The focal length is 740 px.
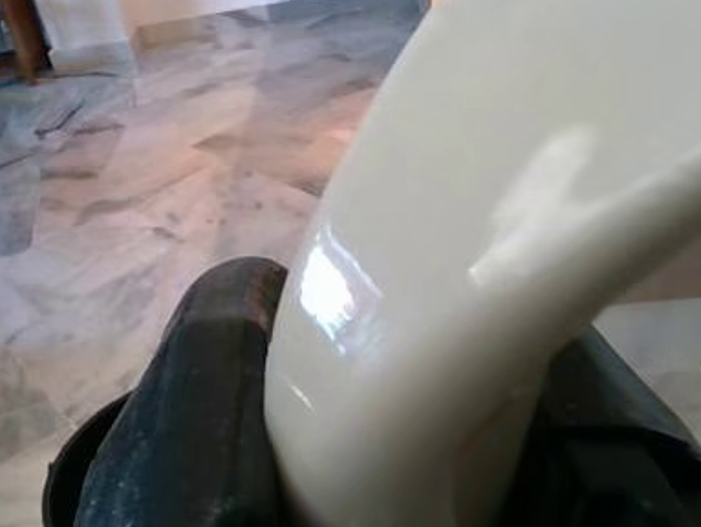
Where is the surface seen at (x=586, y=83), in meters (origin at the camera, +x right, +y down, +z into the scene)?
(0.019, -0.014, 0.063)

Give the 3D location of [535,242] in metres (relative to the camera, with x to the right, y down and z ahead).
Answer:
(0.015, -0.002, 0.062)

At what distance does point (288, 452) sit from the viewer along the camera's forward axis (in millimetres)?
60

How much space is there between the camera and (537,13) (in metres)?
0.067

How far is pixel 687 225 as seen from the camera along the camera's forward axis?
5.9 cm

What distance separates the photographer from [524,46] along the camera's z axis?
2.65 inches

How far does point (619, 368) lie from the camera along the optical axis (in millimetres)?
78

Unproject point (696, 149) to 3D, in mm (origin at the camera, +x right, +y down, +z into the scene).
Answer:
(25, -8, 57)

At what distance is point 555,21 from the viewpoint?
0.217 ft

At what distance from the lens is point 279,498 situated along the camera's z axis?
60mm

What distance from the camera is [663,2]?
0.199ft

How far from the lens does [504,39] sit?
69mm
